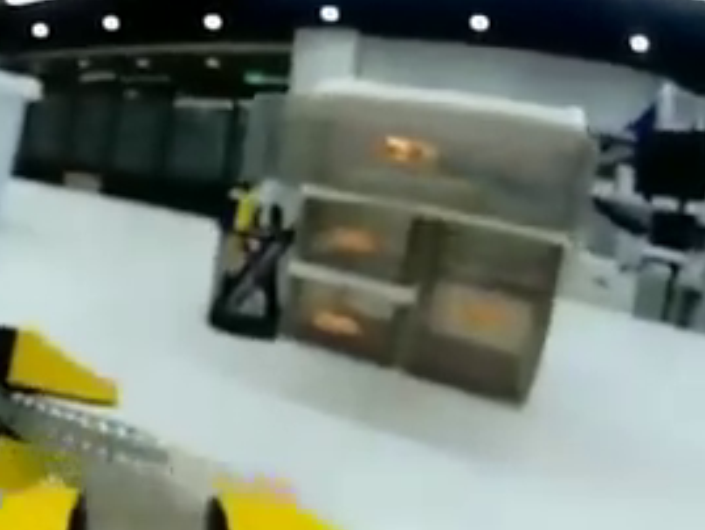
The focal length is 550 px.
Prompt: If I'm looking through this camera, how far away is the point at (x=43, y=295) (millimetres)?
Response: 483 mm

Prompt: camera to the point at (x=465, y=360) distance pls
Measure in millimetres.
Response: 438 mm

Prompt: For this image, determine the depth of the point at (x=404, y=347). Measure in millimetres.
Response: 453 mm

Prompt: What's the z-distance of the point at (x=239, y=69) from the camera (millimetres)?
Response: 5478 mm

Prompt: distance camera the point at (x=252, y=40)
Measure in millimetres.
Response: 5449 mm

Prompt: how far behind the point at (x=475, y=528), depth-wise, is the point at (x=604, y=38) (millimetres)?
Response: 4370 mm

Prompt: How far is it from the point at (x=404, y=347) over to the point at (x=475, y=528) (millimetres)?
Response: 206 mm

